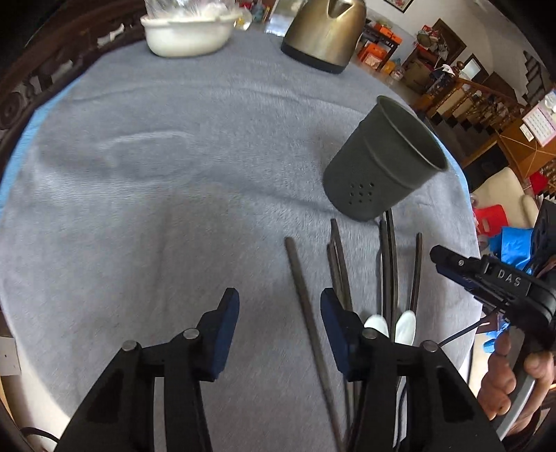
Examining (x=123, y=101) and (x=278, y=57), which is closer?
(x=123, y=101)

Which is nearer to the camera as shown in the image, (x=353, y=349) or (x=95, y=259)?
(x=353, y=349)

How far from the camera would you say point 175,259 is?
0.129m

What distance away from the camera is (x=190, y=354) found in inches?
2.59

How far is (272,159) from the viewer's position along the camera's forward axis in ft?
0.613

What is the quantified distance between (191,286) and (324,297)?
82 millimetres

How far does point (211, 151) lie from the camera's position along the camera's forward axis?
0.552 feet

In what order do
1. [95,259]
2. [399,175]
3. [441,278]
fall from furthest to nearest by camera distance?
1. [441,278]
2. [399,175]
3. [95,259]

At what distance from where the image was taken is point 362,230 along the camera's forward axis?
7.58 inches

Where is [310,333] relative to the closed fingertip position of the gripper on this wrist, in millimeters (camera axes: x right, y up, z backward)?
(24, -33, -11)

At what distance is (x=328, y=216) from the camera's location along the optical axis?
18.4 centimetres

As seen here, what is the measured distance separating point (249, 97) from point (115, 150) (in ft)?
0.534

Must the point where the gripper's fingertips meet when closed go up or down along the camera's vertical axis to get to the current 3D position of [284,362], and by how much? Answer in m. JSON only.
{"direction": "down", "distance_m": 0.048}

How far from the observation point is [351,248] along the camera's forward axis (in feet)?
0.591

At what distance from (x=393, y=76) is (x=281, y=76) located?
14.099 feet

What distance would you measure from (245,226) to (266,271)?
0.118 ft

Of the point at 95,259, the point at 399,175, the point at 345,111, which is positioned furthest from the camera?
the point at 345,111

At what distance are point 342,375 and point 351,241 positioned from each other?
11.4 cm

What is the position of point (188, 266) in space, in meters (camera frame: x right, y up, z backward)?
(-0.058, -0.018, -0.131)

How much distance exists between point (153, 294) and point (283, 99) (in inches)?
10.29

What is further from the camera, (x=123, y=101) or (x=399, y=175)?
(x=123, y=101)

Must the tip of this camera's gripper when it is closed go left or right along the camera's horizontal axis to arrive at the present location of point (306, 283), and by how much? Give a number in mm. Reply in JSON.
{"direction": "right", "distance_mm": 22}

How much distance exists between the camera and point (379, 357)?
0.062m

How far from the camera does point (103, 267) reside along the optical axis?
108 mm

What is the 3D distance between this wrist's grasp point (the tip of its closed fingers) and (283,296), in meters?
0.016

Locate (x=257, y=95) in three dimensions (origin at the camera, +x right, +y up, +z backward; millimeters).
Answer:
(-24, 179, -222)

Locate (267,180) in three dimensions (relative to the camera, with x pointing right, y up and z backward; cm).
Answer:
(-0.8, 4.9, -17.6)
